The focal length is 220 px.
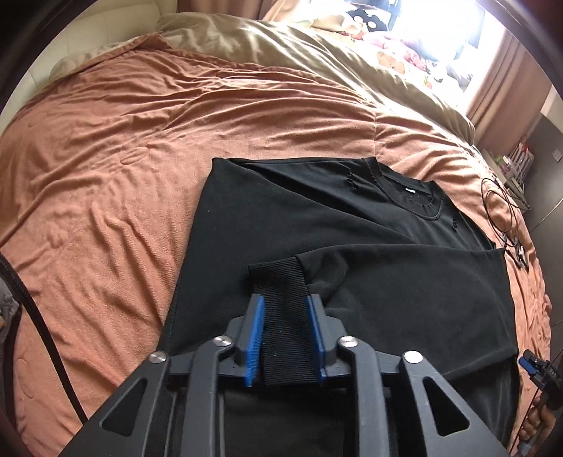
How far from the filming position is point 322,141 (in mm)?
346

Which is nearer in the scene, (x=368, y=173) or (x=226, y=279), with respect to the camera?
(x=226, y=279)

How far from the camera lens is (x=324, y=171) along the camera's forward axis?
0.996 feet

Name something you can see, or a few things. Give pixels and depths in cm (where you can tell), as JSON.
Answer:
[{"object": "orange blanket", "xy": [123, 147], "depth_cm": 27.3}, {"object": "nightstand", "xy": [497, 166]}, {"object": "beige duvet", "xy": [316, 52]}, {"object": "black long-sleeved shirt", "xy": [316, 211], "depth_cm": 25.3}, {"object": "ribbed cuff", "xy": [278, 278], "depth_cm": 18.5}]

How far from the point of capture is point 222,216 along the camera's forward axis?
220 mm

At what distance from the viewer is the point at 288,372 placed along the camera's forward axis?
14.1cm

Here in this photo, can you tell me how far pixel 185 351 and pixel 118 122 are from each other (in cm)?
41.4

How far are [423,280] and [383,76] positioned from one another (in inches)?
31.81

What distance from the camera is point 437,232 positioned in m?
0.283

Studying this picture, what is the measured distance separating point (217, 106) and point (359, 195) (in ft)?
1.019

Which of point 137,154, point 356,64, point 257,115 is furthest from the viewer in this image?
point 356,64

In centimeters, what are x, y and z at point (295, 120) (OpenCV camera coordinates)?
(2.4, -22.7, 35.3)

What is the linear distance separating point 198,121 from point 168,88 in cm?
18.3

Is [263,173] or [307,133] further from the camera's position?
[307,133]

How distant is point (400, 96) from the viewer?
605mm

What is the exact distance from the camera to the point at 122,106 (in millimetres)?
299

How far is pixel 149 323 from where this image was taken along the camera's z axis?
0.510 ft

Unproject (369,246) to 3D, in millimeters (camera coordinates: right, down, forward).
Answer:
(96, 4, 226)
